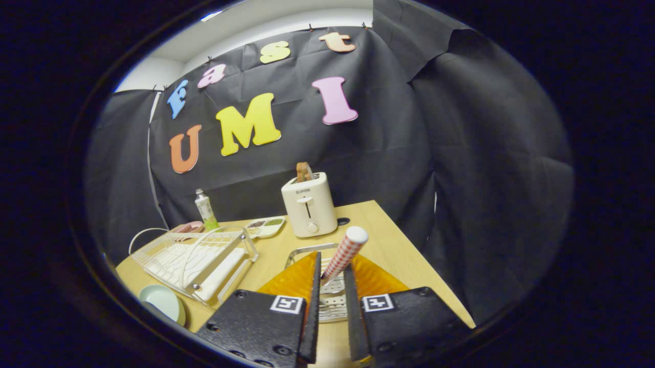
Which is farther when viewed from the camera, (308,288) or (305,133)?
(305,133)

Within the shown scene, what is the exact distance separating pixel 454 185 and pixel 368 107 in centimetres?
56.5

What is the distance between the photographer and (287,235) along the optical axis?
1.554 feet

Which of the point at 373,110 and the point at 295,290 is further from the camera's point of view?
the point at 373,110

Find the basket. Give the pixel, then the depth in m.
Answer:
[329, 296], 0.185 m

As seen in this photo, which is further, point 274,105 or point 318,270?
point 274,105

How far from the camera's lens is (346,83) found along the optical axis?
2.126 feet

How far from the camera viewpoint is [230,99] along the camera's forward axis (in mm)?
635

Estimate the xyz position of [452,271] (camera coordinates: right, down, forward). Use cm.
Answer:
(60.3, 47.9, 54.5)

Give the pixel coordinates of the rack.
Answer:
[196, 258]

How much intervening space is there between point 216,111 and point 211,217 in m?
0.658

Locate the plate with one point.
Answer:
(162, 302)

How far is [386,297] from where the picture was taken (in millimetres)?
62

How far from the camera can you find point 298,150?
70.4cm

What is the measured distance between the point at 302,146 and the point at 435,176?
0.662 m

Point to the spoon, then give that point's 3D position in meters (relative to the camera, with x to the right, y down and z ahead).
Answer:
(344,253), at (0.007, 0.043, 0.088)

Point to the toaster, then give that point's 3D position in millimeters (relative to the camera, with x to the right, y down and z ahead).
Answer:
(309, 207), at (-56, 53, 398)

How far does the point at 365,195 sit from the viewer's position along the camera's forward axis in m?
0.746

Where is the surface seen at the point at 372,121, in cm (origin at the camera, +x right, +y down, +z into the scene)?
(18.5, -35.4, 69.1)

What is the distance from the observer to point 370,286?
0.082 m

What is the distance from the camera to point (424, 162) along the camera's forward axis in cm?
70.7

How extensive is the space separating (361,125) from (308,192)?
49.3 centimetres
